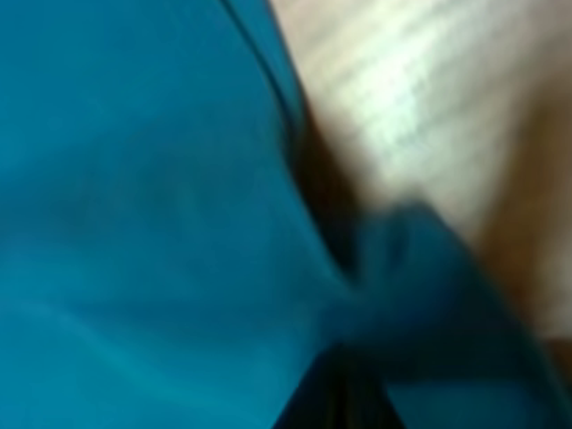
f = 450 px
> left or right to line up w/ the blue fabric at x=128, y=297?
Left!
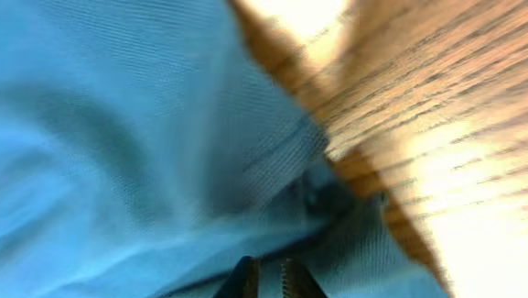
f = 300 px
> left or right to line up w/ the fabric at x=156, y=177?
Left!
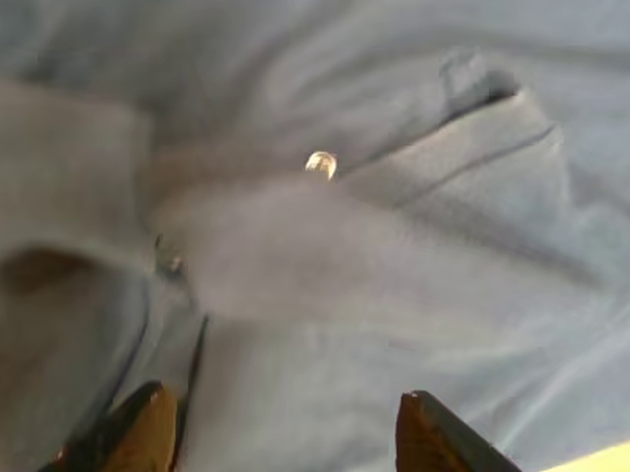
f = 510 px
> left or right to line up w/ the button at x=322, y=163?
Right!
